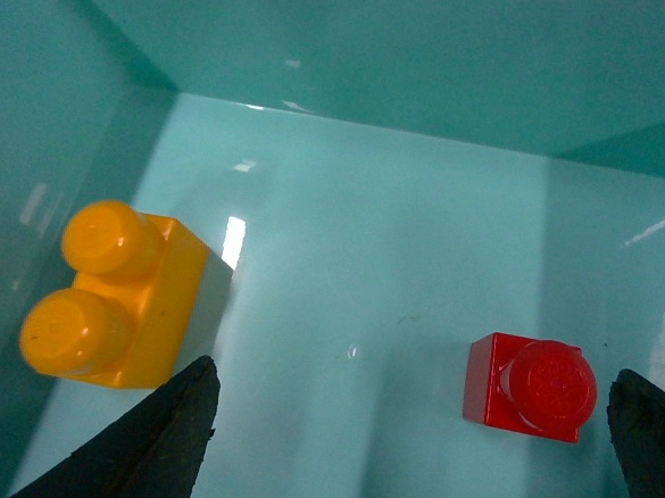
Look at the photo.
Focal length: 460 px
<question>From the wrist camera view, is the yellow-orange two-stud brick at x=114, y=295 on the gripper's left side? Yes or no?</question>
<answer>yes</answer>
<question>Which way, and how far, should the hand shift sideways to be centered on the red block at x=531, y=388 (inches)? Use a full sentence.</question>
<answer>I need to move sideways to line up with the red block at x=531, y=388, and the move is 1.5 in to the right.</answer>
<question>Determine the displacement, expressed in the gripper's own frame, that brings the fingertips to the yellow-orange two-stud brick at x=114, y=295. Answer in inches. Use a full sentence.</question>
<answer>Measured from the fingertips in the gripper's own frame, the yellow-orange two-stud brick at x=114, y=295 lies 3.8 in to the left, 0.9 in down and 1.8 in forward.</answer>
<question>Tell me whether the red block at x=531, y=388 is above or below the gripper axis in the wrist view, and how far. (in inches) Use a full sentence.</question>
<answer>In the end effector frame, the vertical misalignment between the approach axis and the red block at x=531, y=388 is 1.3 in down.</answer>
